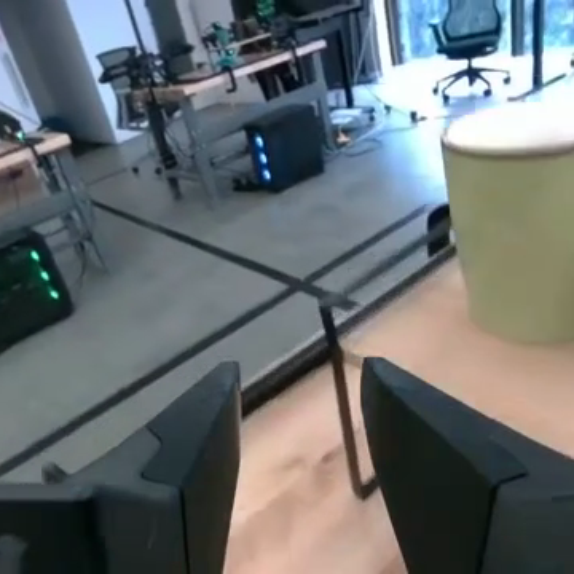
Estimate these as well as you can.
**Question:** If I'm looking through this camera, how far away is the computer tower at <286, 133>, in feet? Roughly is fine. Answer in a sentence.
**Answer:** Relative to the camera, the computer tower at <286, 133> sits at a depth of 11 feet.

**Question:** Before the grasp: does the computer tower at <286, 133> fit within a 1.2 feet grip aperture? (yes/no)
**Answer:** No.

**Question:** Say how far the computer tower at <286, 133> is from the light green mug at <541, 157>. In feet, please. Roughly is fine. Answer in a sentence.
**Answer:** The computer tower at <286, 133> and the light green mug at <541, 157> are 11 feet apart.

